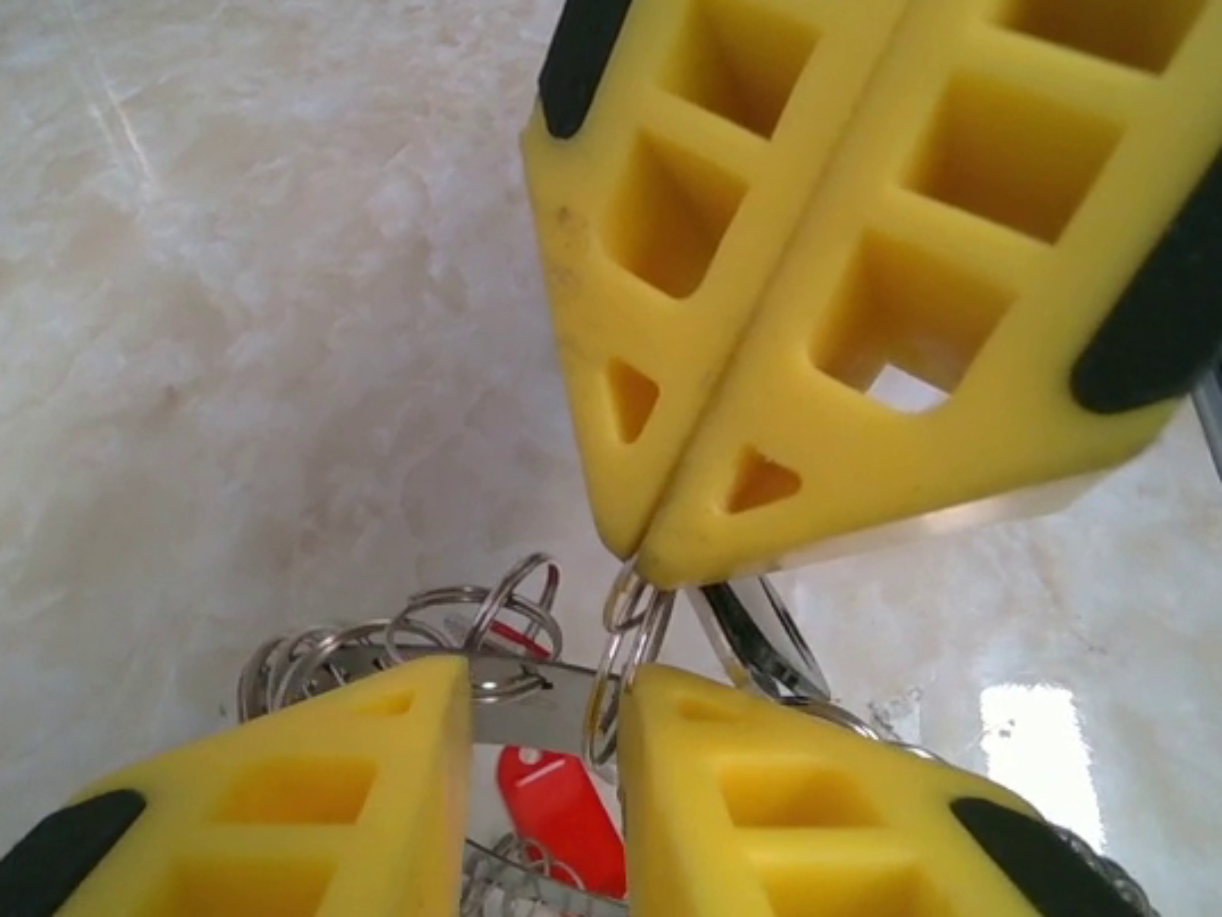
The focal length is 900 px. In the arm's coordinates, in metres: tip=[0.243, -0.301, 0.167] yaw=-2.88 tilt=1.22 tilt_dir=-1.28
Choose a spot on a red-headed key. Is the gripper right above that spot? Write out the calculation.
Red-headed key: pixel (558, 822)
Going straight down, the gripper lands: below the image
Gap right in the image ~ -0.006 m
Gap up in the image ~ 0.034 m
Image right, in the arm's axes = (cos(yaw), sin(yaw)) = (cos(-2.88), sin(-2.88)) = (-0.966, -0.259)
Image up, in the arm's axes = (-sin(yaw), cos(yaw)) = (0.259, -0.966)
Move = gap right * image right + gap up * image up = -0.006 * (-0.966, -0.259) + 0.034 * (0.259, -0.966) = (0.015, -0.031) m
New position = tip + move = (0.243, -0.301) + (0.015, -0.031) = (0.258, -0.332) m
Length of the move = sqrt(0.015**2 + (-0.031)**2) = 0.034 m
Lined up (within 0.02 m)? 0.034 >= 0.02, so no
